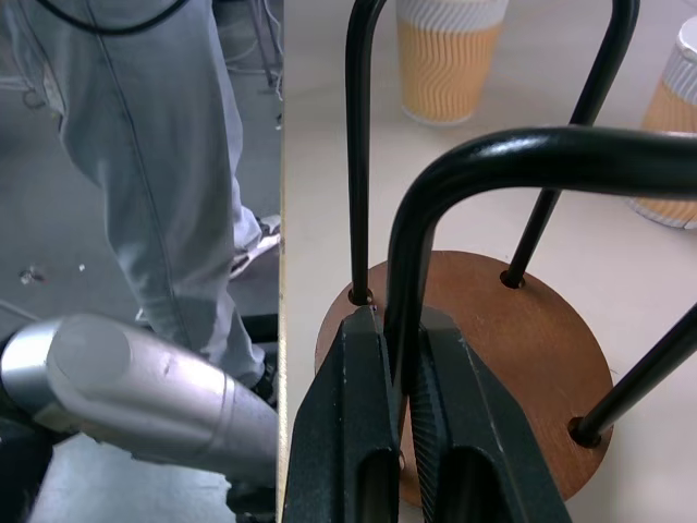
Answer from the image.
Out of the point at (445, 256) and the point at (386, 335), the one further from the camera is the point at (445, 256).
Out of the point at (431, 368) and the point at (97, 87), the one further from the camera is the point at (97, 87).
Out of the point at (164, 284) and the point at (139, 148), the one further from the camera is the point at (164, 284).
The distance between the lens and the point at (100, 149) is 51.4 cm.
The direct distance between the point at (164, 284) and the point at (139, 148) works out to 24.5 cm.
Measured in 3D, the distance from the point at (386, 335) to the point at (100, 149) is 55.0 cm.
